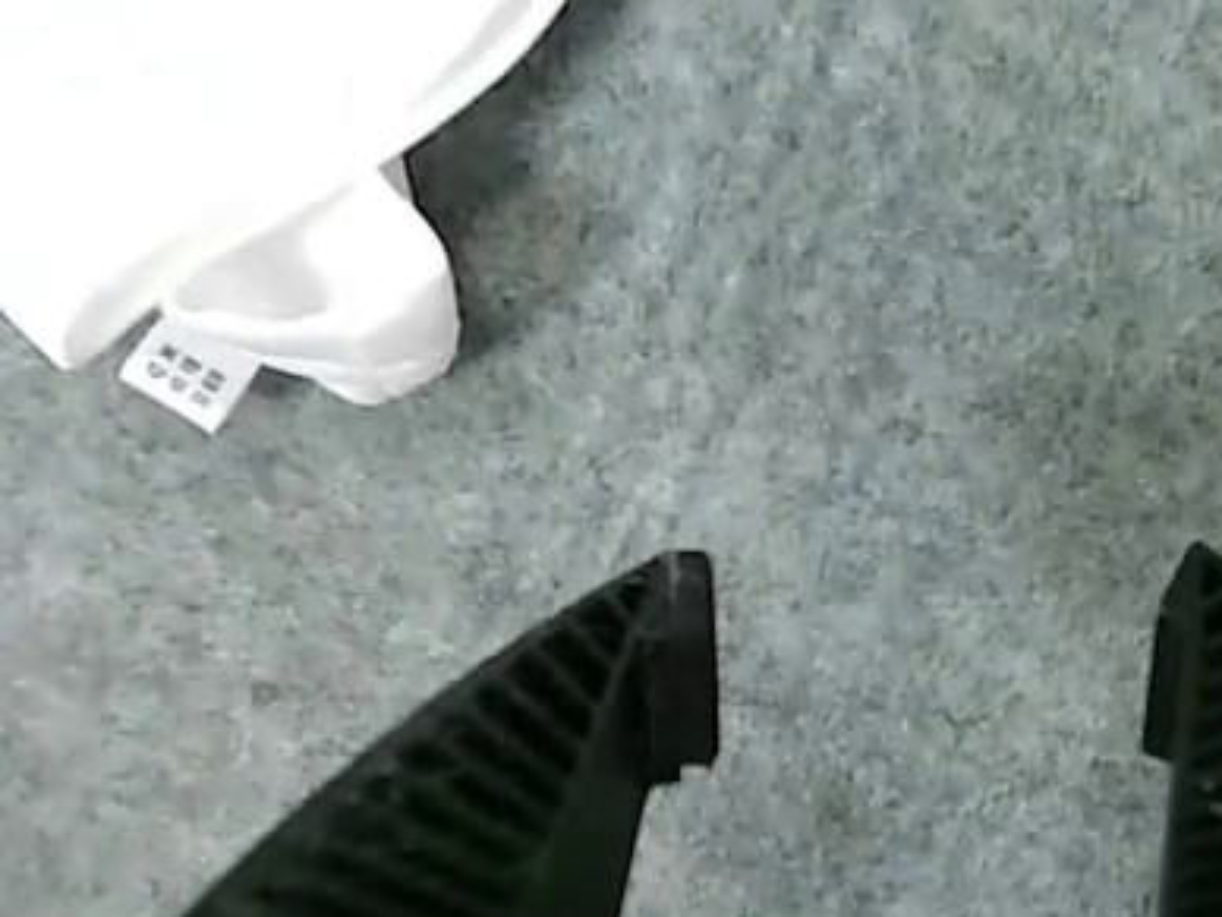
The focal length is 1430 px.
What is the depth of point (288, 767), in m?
0.195
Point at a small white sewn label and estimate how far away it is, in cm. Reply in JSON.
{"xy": [193, 376], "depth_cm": 17.8}
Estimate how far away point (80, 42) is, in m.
0.155
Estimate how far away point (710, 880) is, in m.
0.193
